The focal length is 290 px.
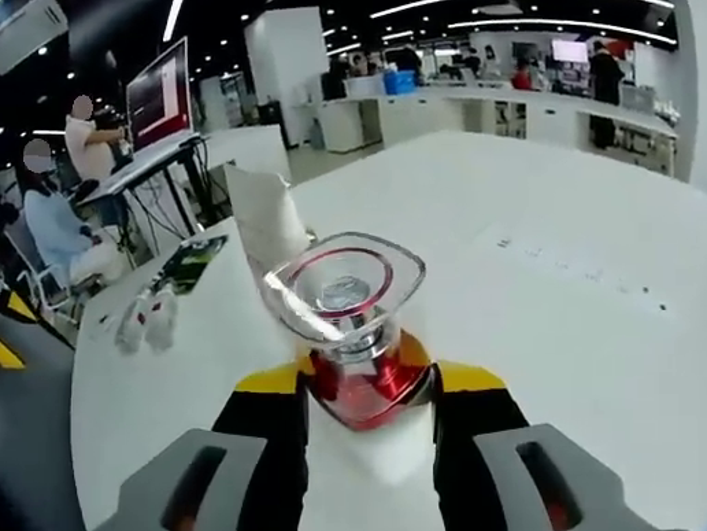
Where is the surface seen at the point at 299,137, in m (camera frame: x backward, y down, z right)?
(-4.299, -2.033, -0.895)

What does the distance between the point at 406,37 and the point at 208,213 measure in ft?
19.972

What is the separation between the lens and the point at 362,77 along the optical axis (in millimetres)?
2846

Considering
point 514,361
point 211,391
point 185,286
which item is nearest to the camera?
point 514,361

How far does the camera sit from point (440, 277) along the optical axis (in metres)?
0.315

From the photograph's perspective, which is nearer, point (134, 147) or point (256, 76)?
point (134, 147)

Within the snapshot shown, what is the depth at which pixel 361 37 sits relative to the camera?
442.0cm

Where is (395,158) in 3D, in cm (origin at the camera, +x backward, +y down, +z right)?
(-70.6, -27.5, 10.6)

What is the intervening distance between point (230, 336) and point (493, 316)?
27.4 cm

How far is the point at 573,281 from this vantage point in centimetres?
25.6

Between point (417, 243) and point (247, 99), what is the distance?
18.241 ft

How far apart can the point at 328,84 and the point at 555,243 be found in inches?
149.71

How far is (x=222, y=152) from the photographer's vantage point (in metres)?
1.744

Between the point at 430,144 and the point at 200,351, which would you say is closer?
the point at 200,351

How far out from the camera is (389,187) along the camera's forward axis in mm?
555

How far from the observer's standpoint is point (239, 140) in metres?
1.782

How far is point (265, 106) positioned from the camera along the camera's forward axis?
410.7 cm

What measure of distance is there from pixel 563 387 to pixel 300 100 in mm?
4750

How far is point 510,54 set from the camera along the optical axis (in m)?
3.680

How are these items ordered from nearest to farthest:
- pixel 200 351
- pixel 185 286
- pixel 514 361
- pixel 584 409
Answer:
1. pixel 584 409
2. pixel 514 361
3. pixel 200 351
4. pixel 185 286

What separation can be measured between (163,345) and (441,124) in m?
2.696

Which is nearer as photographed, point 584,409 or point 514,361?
point 584,409

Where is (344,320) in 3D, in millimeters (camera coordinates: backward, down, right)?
(-81, 16, -3)
